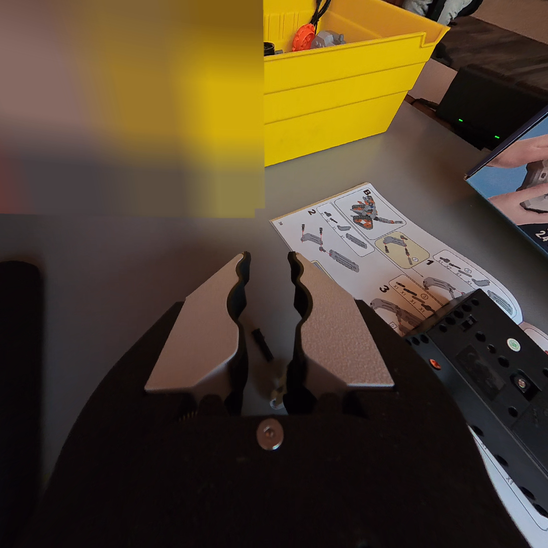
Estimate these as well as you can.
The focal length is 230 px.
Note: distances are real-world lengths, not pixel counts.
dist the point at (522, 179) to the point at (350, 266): 159 millimetres
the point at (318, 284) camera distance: 103 millimetres
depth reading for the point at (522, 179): 193 millimetres
